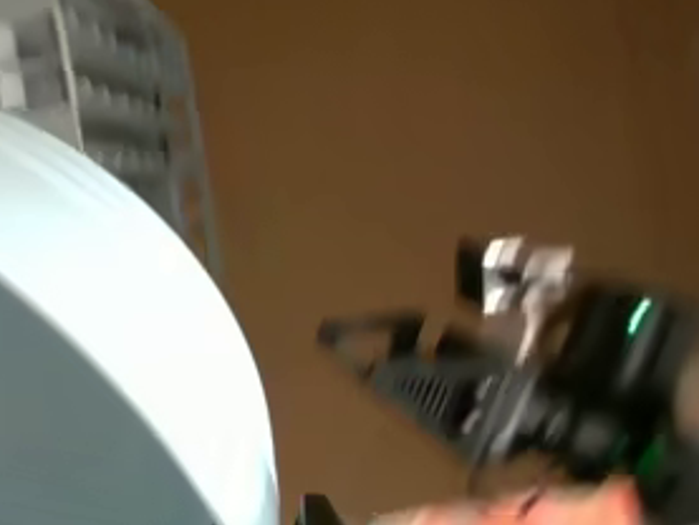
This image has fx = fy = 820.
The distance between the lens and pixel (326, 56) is 97 cm.
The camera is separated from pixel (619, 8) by 95 cm.
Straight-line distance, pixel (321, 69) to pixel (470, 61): 17 cm.
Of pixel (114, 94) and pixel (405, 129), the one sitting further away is pixel (405, 129).
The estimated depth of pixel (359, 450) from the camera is 103 cm.
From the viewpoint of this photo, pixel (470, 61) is 97 cm away.
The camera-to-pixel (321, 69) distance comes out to 98 cm.
